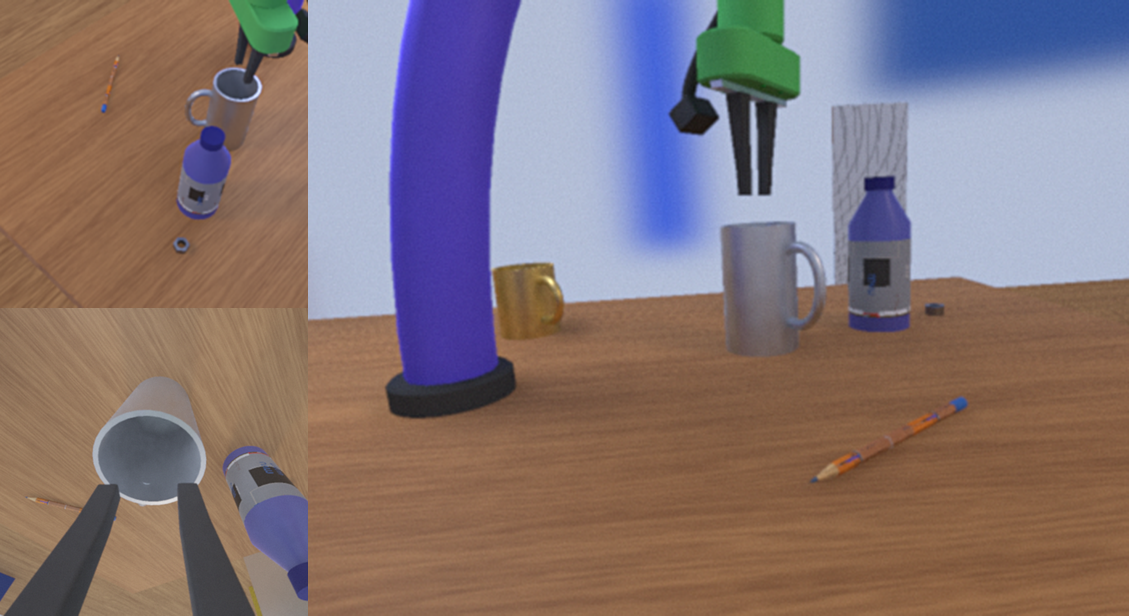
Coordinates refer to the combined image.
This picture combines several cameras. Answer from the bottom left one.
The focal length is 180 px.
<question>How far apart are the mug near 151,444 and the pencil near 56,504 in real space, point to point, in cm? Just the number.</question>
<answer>20.1</answer>
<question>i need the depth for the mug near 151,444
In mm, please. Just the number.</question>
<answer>197</answer>
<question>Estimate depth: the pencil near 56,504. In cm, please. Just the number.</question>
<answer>30.0</answer>
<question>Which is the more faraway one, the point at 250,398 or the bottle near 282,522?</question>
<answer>point at 250,398</answer>
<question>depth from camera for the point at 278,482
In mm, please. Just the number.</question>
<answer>159</answer>
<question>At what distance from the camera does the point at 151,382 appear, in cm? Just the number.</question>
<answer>15.8</answer>
